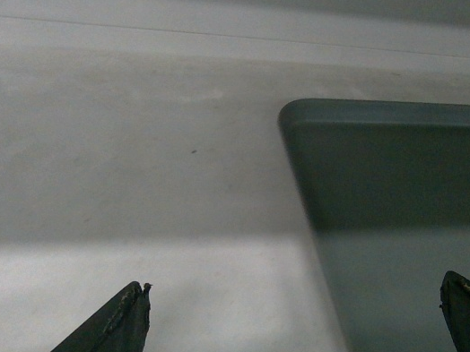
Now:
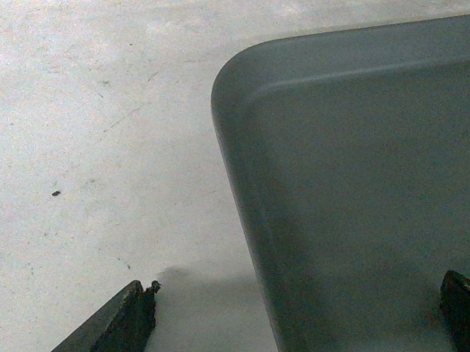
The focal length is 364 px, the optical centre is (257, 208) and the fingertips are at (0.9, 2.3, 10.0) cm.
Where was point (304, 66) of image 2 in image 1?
[327, 114]
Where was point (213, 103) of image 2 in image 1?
[279, 120]
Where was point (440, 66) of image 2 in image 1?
[404, 126]
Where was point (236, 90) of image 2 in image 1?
[290, 117]
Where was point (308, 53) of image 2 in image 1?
[331, 108]
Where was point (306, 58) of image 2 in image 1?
[329, 110]
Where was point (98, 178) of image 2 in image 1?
[214, 148]
